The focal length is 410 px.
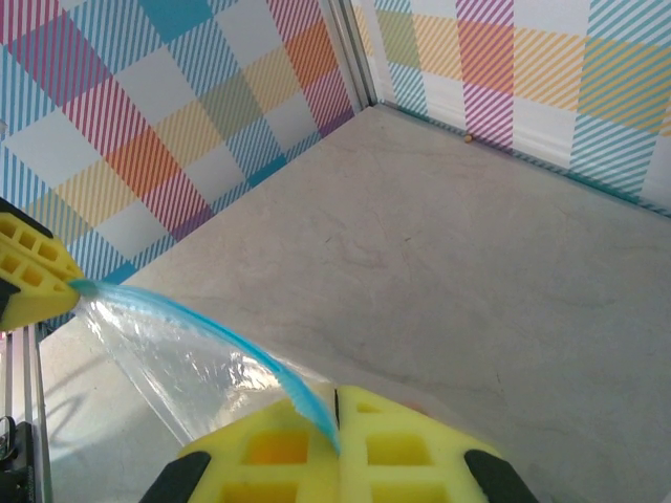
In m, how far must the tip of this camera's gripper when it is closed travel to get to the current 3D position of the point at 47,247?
0.227

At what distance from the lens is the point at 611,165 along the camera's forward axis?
0.475m

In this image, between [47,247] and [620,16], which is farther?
[620,16]

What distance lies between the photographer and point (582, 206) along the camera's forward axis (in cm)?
47.9

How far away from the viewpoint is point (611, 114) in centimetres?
43.9

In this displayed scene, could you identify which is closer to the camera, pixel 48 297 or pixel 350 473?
pixel 350 473

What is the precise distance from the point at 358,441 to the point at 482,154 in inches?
23.48

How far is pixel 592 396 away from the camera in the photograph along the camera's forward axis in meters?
0.351

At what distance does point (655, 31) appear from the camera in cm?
36.3

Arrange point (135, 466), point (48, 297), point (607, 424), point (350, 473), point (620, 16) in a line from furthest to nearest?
point (135, 466) > point (620, 16) > point (607, 424) > point (48, 297) > point (350, 473)

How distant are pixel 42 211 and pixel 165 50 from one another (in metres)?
0.305

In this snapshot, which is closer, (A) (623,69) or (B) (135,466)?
(A) (623,69)

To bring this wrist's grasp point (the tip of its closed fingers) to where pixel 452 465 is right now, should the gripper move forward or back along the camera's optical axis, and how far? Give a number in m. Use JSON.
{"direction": "back", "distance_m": 0.033}

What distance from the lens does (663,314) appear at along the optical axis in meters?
0.376

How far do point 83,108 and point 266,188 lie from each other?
0.293 m

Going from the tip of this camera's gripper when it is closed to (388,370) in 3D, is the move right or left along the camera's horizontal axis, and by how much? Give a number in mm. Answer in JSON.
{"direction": "right", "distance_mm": 59}

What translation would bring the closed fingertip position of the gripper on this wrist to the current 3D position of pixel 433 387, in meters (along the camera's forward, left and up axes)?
(0.310, -0.099, -0.096)

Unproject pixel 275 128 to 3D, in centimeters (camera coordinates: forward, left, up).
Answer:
(76.7, 10.3, 23.2)

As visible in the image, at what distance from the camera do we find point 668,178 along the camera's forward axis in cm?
43.0

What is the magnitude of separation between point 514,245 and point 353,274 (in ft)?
0.637

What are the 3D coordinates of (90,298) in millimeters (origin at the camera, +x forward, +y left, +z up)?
(230, 135, -25)

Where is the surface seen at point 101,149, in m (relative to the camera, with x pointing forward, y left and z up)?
(0.622, 0.349, 0.158)

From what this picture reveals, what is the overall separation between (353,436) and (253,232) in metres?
0.603

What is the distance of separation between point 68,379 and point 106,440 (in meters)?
0.141

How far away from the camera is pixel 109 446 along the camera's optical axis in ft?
1.575

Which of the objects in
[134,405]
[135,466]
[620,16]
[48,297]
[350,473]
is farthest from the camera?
[134,405]

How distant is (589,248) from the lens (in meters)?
0.442
